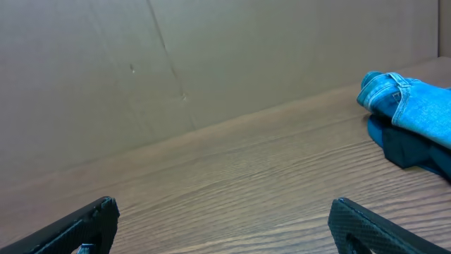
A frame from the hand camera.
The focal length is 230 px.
- the denim at (x=398, y=98) L/R: Right
